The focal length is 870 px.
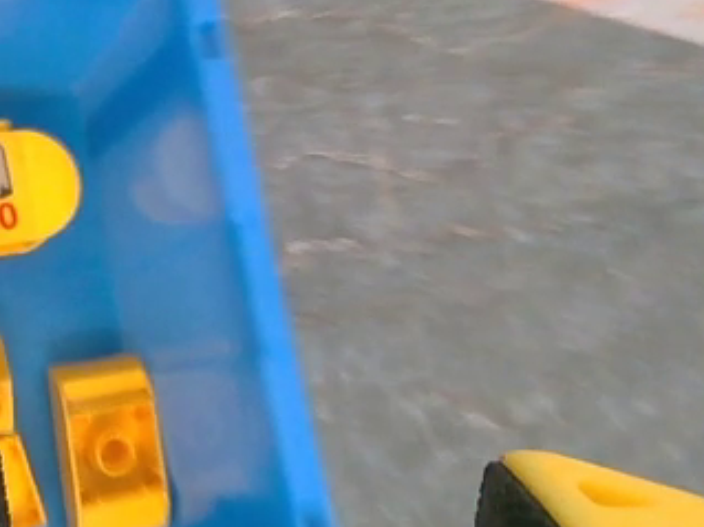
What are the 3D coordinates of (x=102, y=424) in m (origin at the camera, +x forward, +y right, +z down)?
(0.295, -0.085, 0.055)

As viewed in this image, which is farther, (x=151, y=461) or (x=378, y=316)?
(x=378, y=316)

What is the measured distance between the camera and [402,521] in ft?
1.245

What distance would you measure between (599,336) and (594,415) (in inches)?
1.52

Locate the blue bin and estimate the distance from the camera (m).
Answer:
[265, 367], 0.235 m

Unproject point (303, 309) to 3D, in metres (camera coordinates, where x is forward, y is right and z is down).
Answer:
(0.369, -0.021, 0.019)

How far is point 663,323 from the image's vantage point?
0.479m

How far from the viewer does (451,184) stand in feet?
1.382

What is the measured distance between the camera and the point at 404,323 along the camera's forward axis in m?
0.395

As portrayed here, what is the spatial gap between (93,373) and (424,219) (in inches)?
6.92

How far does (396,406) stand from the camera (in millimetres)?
386

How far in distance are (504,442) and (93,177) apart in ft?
0.719

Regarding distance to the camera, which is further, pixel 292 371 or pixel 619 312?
pixel 619 312

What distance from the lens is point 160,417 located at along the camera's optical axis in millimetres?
308

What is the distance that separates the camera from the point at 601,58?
1.609ft

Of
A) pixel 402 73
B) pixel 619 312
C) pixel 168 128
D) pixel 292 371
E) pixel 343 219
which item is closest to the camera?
pixel 292 371

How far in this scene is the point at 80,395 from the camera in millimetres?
294

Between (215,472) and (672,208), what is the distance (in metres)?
0.324
